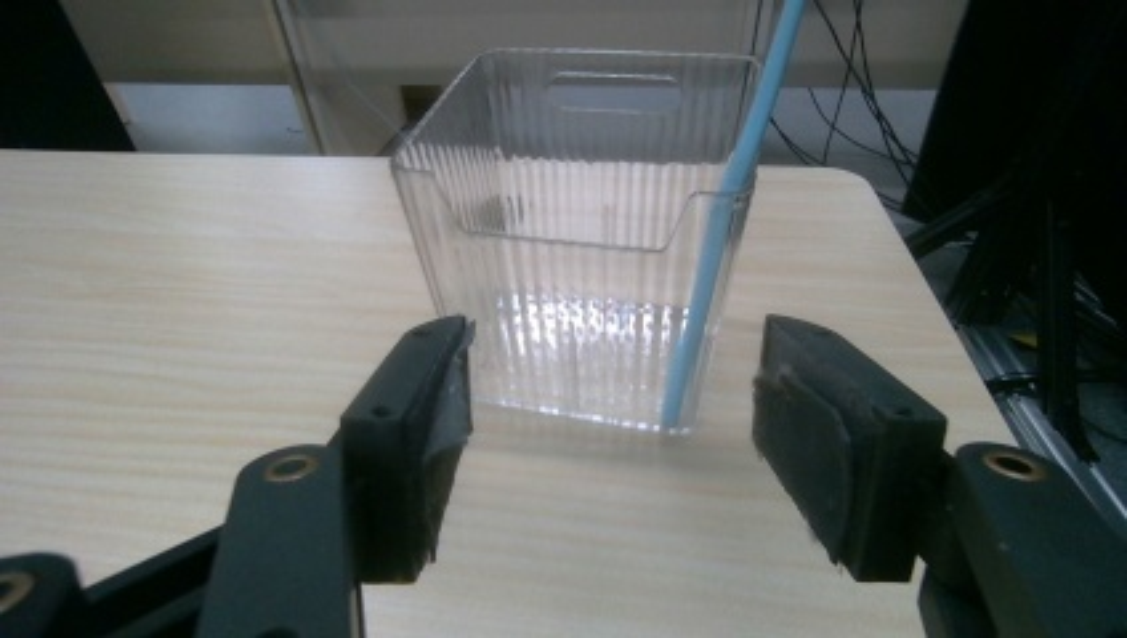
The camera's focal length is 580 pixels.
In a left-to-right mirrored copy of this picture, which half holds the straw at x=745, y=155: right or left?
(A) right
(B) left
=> B
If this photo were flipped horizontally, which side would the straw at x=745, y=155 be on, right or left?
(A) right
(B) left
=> B
